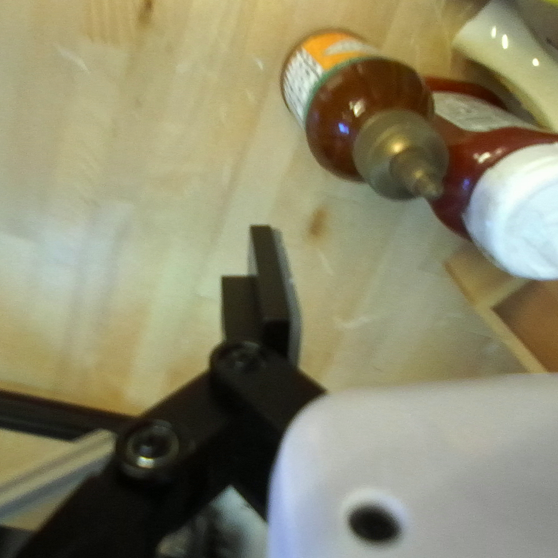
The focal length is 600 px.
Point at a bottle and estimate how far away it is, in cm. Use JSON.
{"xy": [356, 94], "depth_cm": 24.9}
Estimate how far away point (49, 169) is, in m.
0.380
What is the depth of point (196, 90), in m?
0.360
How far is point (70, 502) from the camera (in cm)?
8.9
